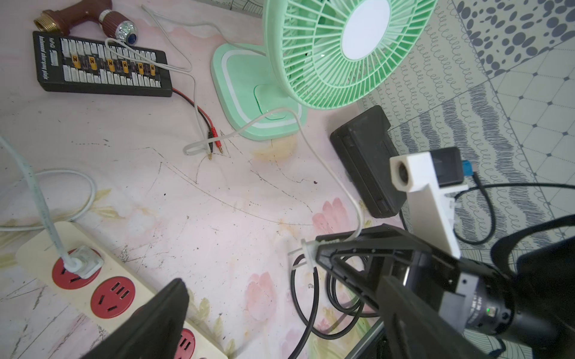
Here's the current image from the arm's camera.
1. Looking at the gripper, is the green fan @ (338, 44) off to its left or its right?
right
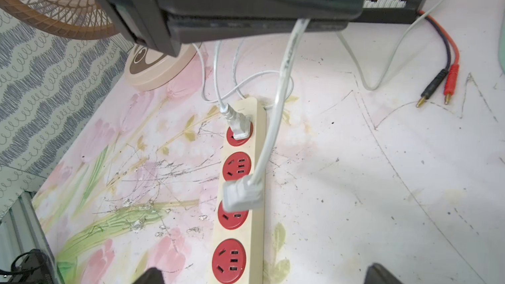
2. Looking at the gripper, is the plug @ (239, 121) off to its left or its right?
left
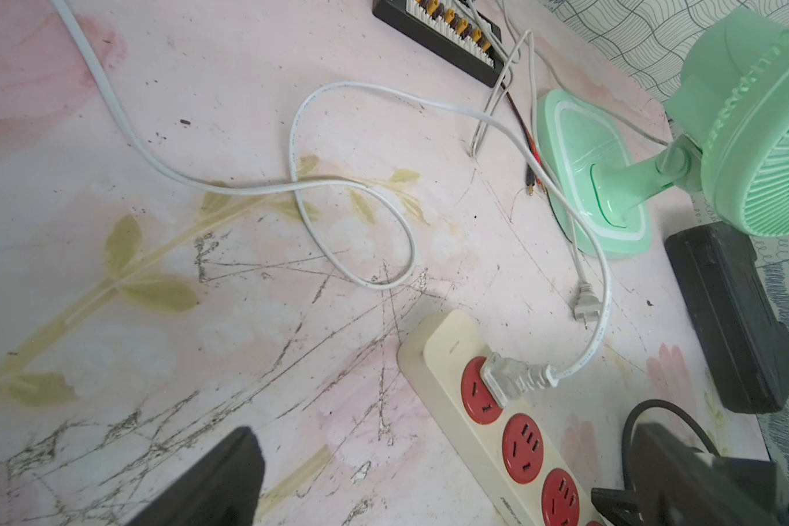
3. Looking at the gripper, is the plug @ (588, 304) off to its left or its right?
right
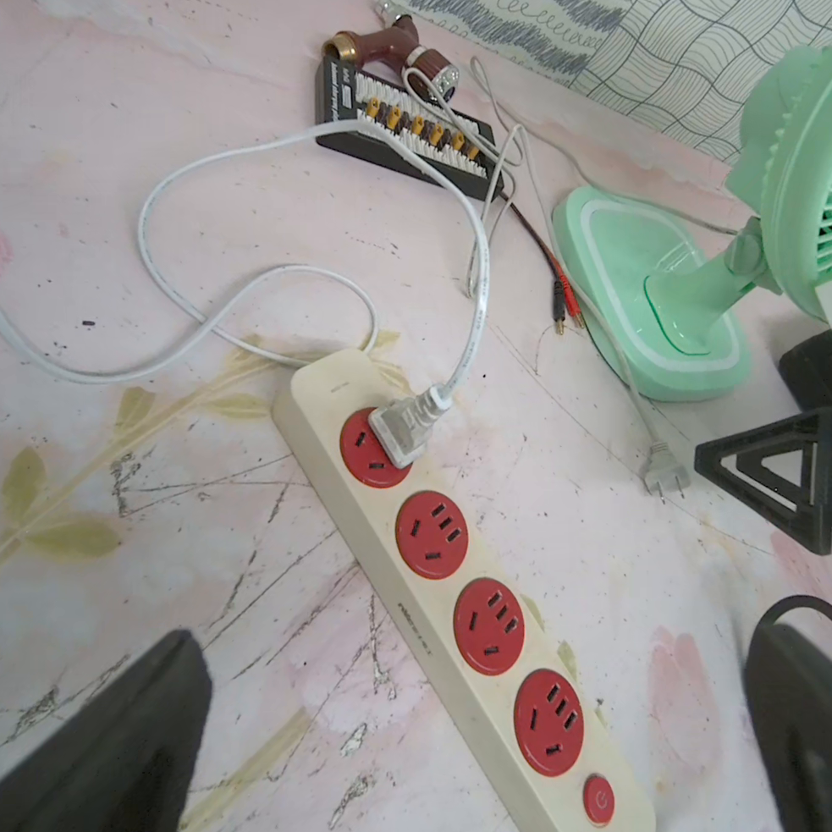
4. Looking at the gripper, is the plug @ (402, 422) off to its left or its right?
left
